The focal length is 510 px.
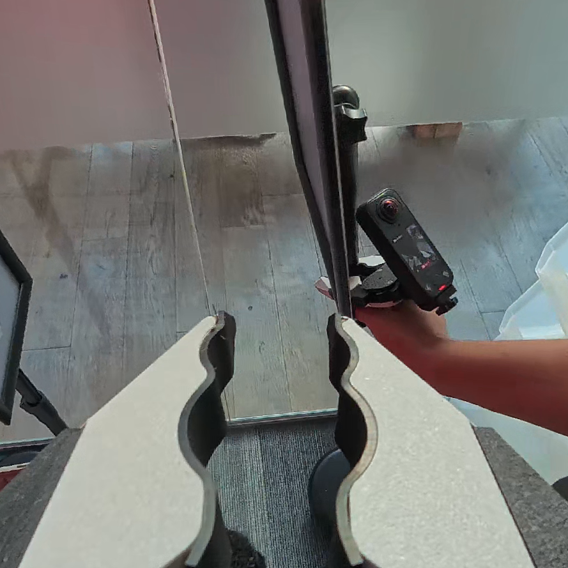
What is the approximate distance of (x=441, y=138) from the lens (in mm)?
2307

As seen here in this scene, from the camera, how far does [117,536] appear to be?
0.069 metres

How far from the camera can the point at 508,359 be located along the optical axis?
404 millimetres

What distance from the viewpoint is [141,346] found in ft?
5.298

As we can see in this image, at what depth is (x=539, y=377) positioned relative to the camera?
377 millimetres

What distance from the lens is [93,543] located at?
2.64 inches

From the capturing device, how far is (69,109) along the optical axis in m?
0.713

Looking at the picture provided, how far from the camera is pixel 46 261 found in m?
1.845

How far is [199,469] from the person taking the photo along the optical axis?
0.268ft
